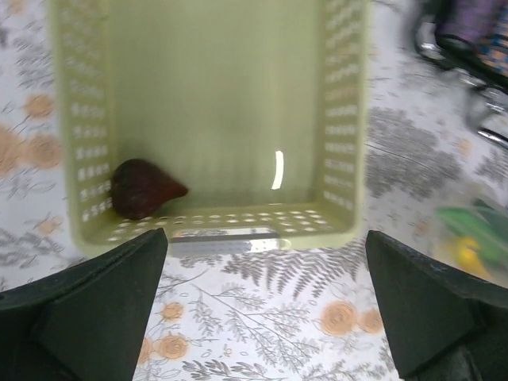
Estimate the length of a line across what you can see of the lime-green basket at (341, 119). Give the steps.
Actual span ≈ 21.2 cm
Edges: (59, 128), (365, 128)
Apparent span = 365 - 59 = 306 px
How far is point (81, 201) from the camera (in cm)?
23.5
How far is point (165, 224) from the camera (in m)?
0.283
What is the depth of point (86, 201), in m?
0.241
